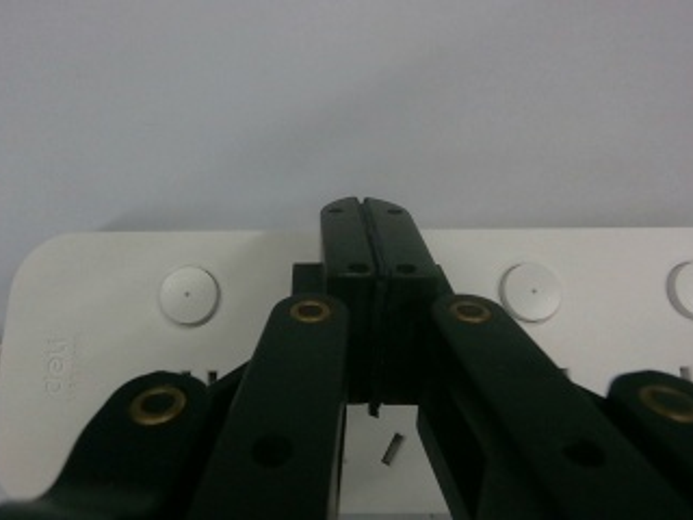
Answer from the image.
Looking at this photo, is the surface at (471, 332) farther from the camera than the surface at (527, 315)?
Nope.

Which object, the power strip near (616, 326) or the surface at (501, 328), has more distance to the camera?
The power strip near (616, 326) is deeper.

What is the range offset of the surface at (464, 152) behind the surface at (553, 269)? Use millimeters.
Estimated 38 millimetres.

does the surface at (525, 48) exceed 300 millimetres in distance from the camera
Nope.

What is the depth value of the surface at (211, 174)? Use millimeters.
Looks like 156 millimetres.

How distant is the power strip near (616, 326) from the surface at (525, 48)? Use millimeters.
About 105 millimetres, straight-line.

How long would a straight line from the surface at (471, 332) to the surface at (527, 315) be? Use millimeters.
Looks like 52 millimetres.

